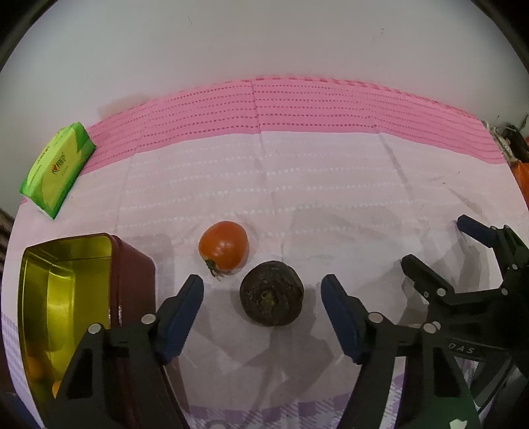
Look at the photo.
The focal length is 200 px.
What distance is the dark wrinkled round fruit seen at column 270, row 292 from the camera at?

I'd say 108mm.

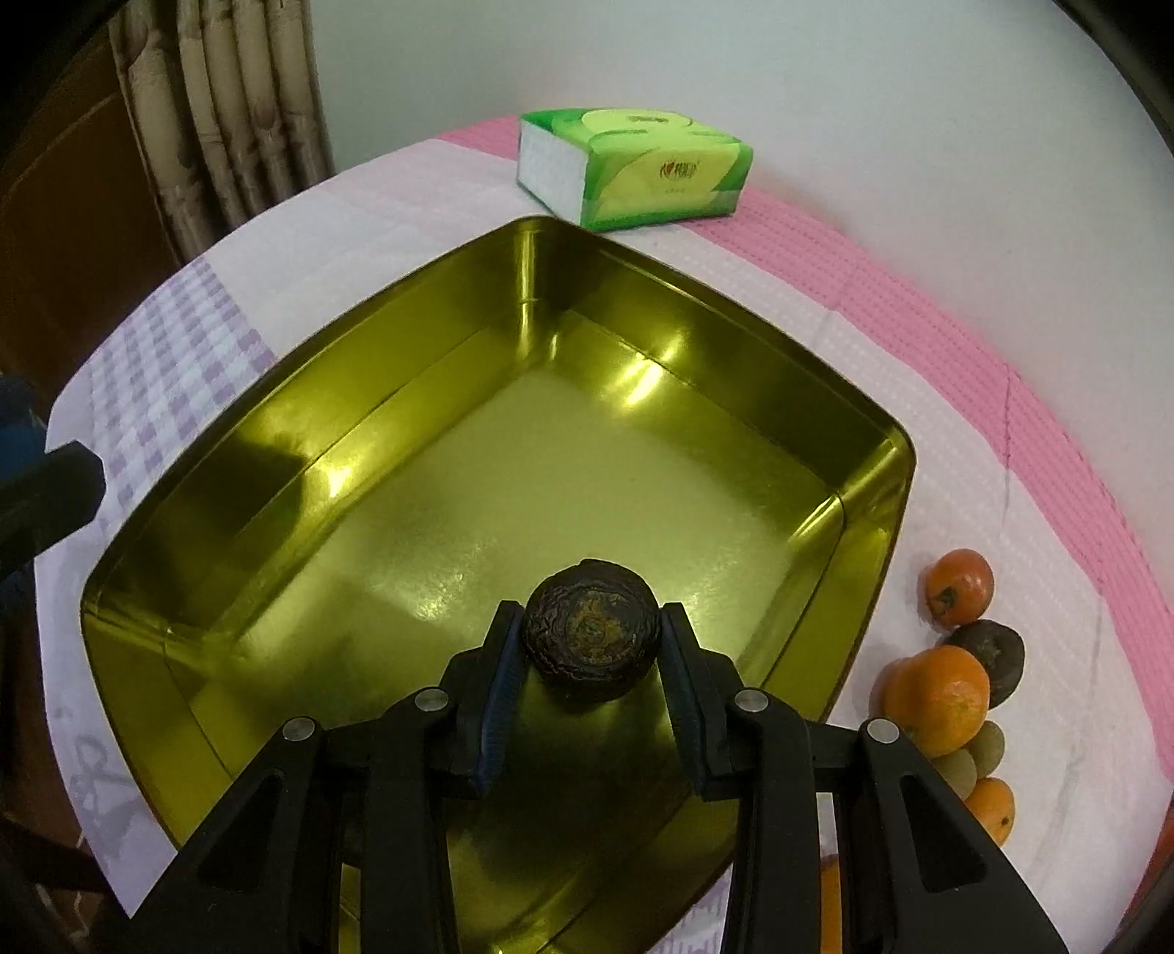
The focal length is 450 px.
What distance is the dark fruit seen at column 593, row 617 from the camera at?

I'd say 111mm.

